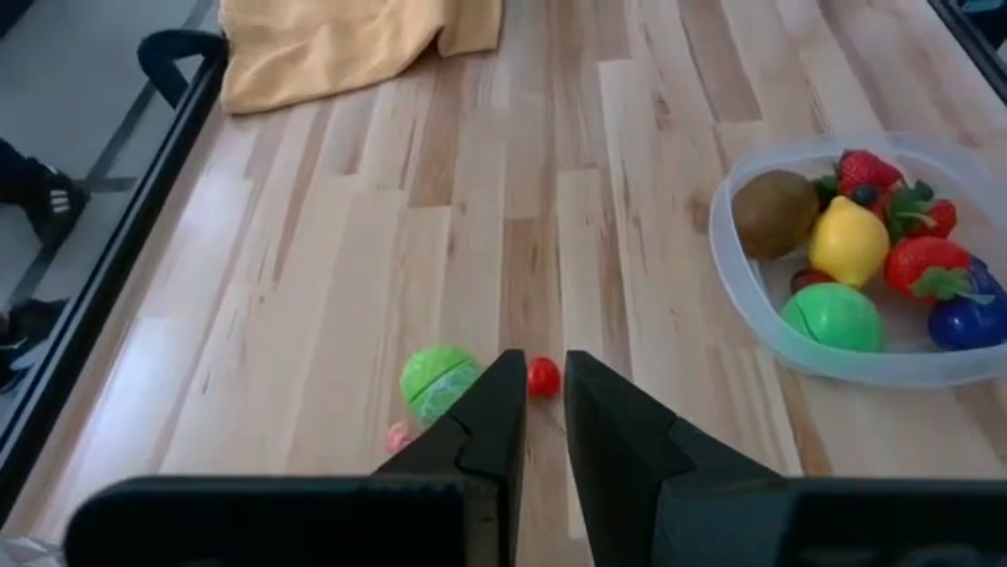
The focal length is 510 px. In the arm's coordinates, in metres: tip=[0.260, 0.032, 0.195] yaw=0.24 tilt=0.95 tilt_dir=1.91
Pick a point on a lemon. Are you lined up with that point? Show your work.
Lemon: at (852, 238)
Where the gripper would land, going straight down: (579, 529)
Offset right in the image ≈ 0.175 m
Offset up in the image ≈ 0.149 m
Image right, in the arm's axes = (cos(yaw), sin(yaw)) = (cos(0.24), sin(0.24)) = (0.971, 0.238)
Image up, in the arm's axes = (-sin(yaw), cos(yaw)) = (-0.238, 0.971)
Move = offset right × image right + offset up × image up = 0.175 × (0.971, 0.238) + 0.149 × (-0.238, 0.971) = (0.134, 0.186) m
Target = tip + move = (0.260, 0.032) + (0.134, 0.186) = (0.394, 0.218) m
Distance to move = √(0.134² + 0.186²) = 0.229 m
Lined up (within 0.02 m)? 0.229 ≥ 0.02, so no
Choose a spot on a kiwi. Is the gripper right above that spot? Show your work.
Kiwi: at (774, 213)
Where the gripper would land, going straight down: (579, 529)
Offset right in the image ≈ 0.136 m
Offset up in the image ≈ 0.170 m
Image right, in the arm's axes = (cos(yaw), sin(yaw)) = (cos(0.24), sin(0.24)) = (0.971, 0.238)
Image up, in the arm's axes = (-sin(yaw), cos(yaw)) = (-0.238, 0.971)
Move = offset right × image right + offset up × image up = 0.136 × (0.971, 0.238) + 0.170 × (-0.238, 0.971) = (0.092, 0.197) m
Target = tip + move = (0.260, 0.032) + (0.092, 0.197) = (0.352, 0.229) m
Distance to move = √(0.092² + 0.197²) = 0.217 m
Lined up (within 0.02 m)? 0.217 ≥ 0.02, so no
